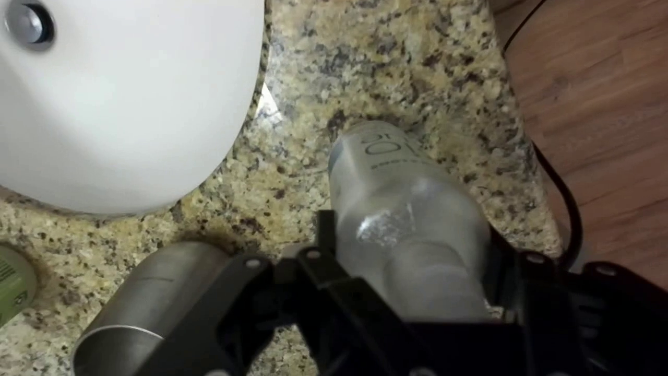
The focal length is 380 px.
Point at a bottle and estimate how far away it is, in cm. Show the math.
Position in the image: (411, 223)
Edges: (337, 221), (485, 221)
Span in the image = 485 - 337 = 148 px
Physical span ≈ 5.5 cm
Depth = focal length × physical span / span in the image = 380 × 5.5 / 148 = 14.1 cm
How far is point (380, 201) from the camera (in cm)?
13.7
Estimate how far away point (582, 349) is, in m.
0.076
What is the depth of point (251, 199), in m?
0.298
